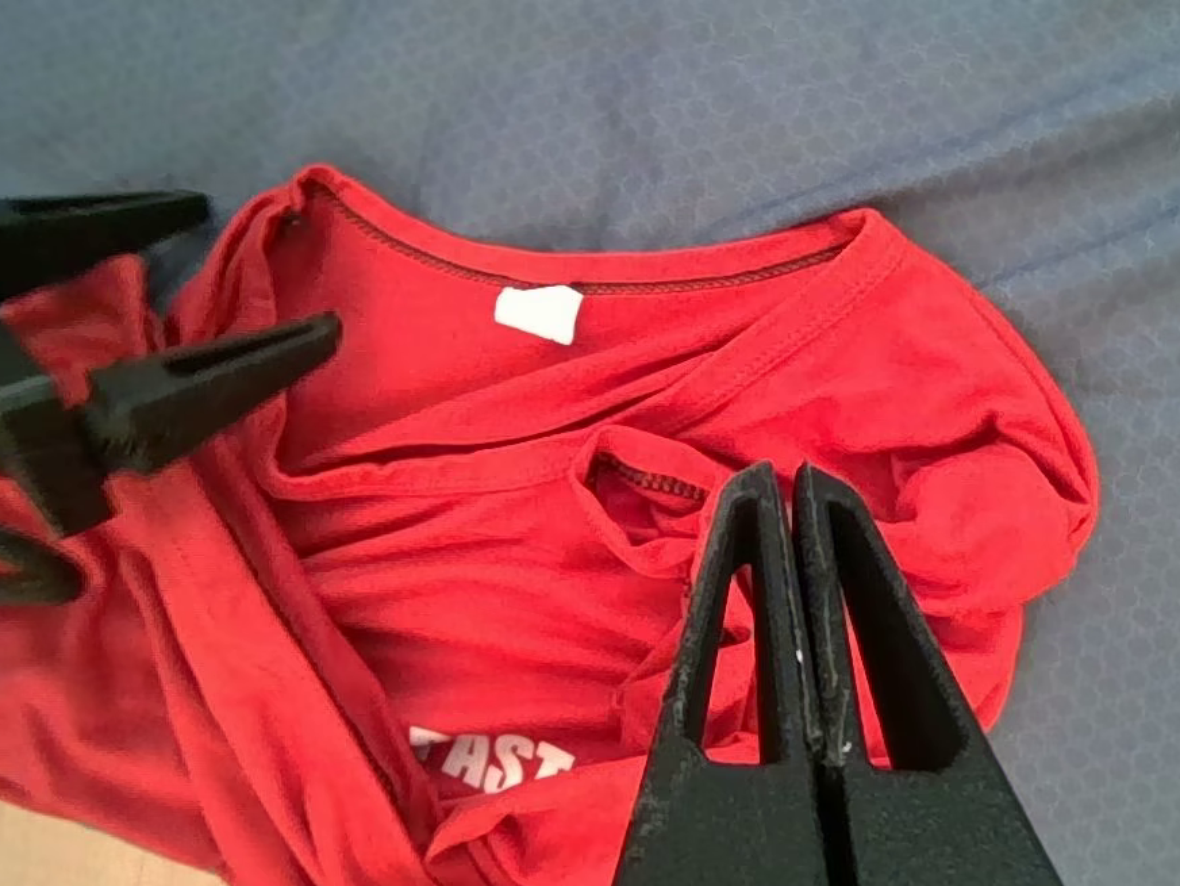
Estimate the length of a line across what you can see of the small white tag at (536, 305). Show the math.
Actual size: about 2.5 cm
Edge pixels: (500, 293), (575, 318)
Apparent size = sqrt((575 - 500)^2 + (318 - 293)^2) = 79 px
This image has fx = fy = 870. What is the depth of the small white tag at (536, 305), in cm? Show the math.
Distance = focal length * actual size / apparent size = 870 * 2.5 / 79 = 27.5 cm
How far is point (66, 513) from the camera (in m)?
0.22
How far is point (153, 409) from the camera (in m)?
0.21
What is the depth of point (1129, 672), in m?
0.26
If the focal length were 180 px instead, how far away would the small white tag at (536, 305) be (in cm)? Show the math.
Distance = focal length * actual size / apparent size = 180 * 2.5 / 79 = 5.7 cm
